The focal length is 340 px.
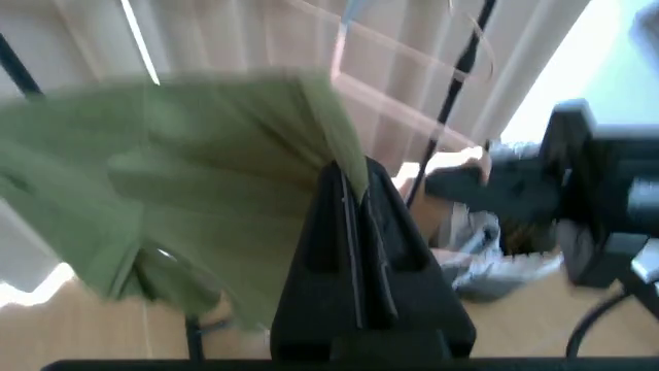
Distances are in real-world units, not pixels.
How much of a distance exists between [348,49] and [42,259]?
1158mm

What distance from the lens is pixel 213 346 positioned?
1.075m

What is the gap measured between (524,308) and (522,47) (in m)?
0.927

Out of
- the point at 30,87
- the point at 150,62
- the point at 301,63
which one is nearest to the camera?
the point at 30,87

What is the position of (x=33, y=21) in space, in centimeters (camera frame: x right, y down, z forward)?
(-51.0, -28.6, 59.4)

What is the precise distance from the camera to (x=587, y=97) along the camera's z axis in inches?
49.28

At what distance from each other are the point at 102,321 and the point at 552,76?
189.0 centimetres

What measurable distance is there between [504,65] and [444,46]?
0.356 m

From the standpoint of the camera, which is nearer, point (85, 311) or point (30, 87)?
point (30, 87)

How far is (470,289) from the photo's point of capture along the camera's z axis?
3.552 ft

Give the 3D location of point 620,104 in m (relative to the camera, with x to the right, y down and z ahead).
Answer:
(1.038, -0.278, 1.166)

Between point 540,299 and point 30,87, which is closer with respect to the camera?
point 30,87

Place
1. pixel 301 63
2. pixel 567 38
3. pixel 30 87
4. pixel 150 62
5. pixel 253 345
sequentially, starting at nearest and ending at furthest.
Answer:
1. pixel 30 87
2. pixel 150 62
3. pixel 301 63
4. pixel 253 345
5. pixel 567 38

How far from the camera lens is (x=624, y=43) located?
3.629 ft

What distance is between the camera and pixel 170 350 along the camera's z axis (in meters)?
1.053

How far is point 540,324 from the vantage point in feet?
3.753

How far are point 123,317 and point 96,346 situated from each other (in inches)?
4.04

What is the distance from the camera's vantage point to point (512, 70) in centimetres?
127.3

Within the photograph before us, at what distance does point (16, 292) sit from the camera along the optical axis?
111.0cm

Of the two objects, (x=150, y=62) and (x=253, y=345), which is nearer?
(x=150, y=62)

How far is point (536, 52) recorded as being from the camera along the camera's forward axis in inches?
49.20

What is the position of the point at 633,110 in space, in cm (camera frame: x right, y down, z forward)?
(105.8, -25.0, 113.8)

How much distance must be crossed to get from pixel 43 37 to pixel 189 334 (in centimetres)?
87.6
